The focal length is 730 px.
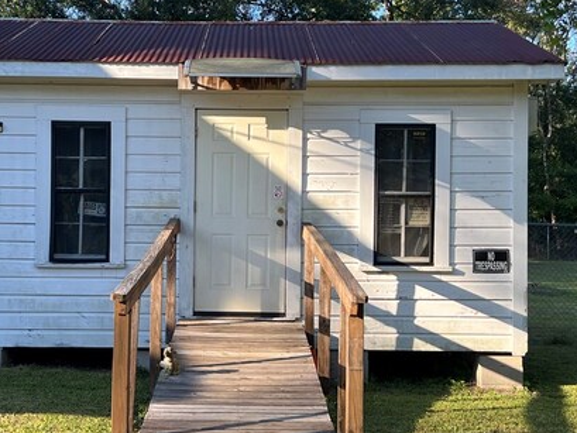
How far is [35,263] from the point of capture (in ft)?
22.2

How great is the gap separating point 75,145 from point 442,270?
366 cm

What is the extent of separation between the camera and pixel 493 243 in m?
7.06

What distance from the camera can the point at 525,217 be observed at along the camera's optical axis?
703 cm

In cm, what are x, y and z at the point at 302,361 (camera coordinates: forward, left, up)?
(591, -11, -117)

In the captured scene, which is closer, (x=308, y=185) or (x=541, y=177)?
(x=308, y=185)

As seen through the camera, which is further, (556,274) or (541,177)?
(541,177)

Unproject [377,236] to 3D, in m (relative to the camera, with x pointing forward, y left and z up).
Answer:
(7.05, -0.84, -0.19)

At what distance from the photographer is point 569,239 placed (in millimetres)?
22946

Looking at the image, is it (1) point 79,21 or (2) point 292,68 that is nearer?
(2) point 292,68

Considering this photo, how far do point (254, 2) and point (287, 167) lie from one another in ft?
61.7

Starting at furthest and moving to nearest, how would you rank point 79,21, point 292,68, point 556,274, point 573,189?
point 573,189 > point 556,274 > point 79,21 > point 292,68

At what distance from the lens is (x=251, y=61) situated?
6473mm

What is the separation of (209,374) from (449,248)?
8.80 feet

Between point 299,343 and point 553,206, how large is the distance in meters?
28.2

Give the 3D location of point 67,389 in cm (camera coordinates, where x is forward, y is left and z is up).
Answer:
(616, 191, -150)

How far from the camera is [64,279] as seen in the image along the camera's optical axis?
6.79 m

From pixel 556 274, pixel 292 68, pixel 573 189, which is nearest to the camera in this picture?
pixel 292 68

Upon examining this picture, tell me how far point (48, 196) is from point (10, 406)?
6.78 ft

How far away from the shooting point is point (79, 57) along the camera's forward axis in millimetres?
6575

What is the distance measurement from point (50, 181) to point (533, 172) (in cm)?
2957

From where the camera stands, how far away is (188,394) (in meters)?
5.30

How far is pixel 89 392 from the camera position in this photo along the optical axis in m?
6.08
